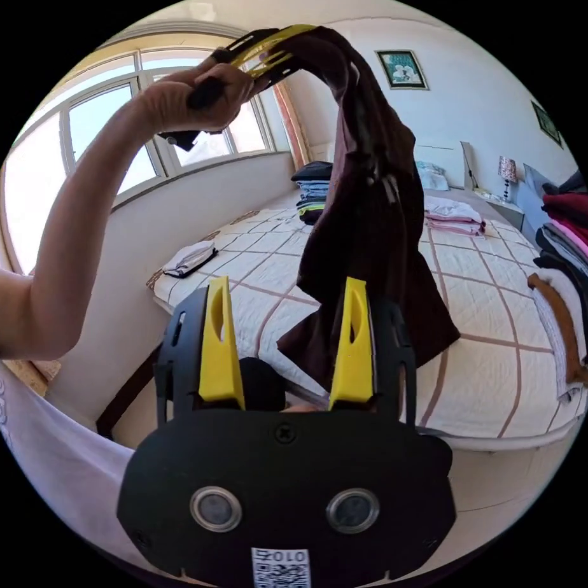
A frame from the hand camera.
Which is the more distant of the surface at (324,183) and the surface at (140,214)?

surface at (140,214)

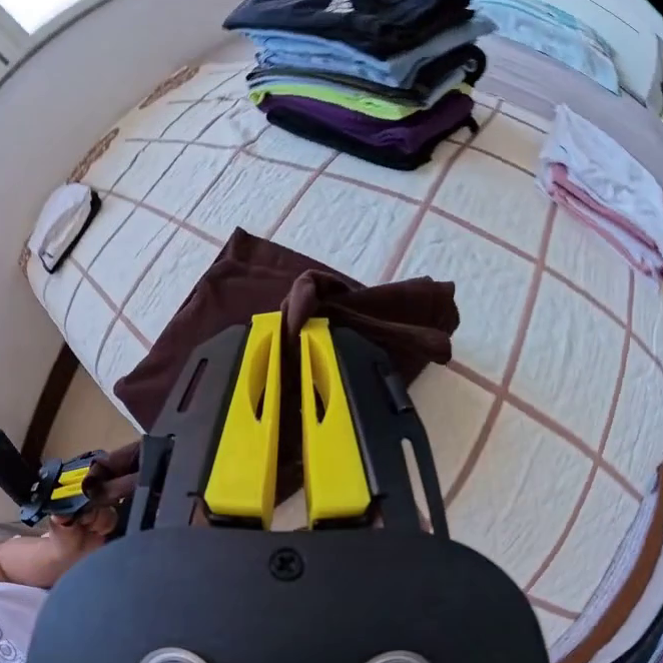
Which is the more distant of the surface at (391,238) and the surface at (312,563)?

surface at (391,238)

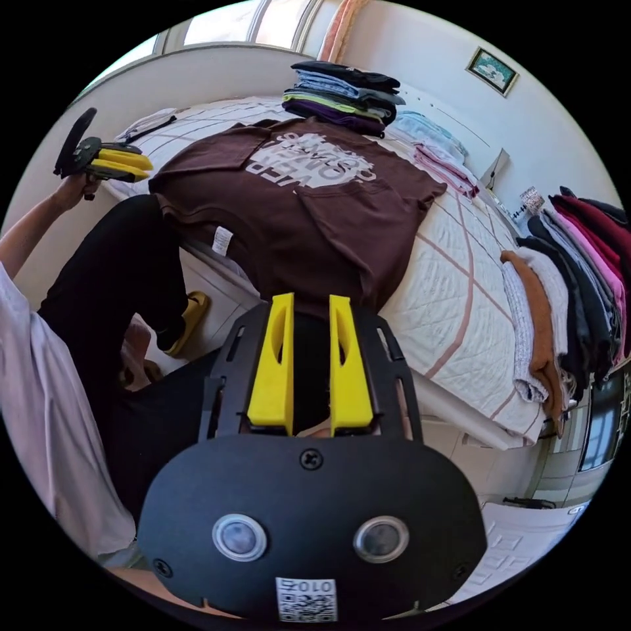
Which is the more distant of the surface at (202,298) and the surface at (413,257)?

surface at (202,298)

